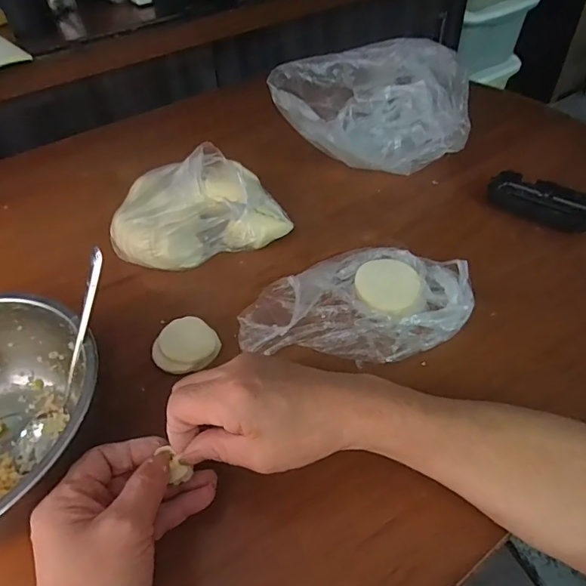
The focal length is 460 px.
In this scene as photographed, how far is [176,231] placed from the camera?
1.522 feet

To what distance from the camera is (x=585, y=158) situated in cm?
59.3

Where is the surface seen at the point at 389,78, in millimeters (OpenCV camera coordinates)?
(119, -266, 567)

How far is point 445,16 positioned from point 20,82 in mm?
1043

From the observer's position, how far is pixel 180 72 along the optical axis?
837 mm

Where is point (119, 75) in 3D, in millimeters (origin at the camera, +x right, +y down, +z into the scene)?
(-299, -376, 790)

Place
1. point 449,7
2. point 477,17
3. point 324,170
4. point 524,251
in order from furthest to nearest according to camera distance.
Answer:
point 477,17
point 449,7
point 324,170
point 524,251

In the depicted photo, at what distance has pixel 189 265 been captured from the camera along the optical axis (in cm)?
48.5

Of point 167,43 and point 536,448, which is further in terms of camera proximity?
point 167,43

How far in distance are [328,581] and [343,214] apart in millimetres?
374

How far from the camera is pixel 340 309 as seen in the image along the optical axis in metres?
0.40

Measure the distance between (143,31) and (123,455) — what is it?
28.53 inches

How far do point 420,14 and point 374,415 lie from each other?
1.22 m

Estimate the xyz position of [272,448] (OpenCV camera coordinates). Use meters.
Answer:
(-0.012, 0.092, 0.270)

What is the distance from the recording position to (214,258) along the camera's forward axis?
1.625 feet

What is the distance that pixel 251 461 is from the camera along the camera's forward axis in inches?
10.78

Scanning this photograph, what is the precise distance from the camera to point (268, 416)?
0.26 meters

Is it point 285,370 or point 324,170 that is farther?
point 324,170

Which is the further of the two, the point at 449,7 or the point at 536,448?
the point at 449,7

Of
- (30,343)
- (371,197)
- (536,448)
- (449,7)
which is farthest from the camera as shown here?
(449,7)

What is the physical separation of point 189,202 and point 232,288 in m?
0.10

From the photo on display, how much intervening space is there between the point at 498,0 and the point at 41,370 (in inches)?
58.50

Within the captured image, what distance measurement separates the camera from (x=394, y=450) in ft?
0.91
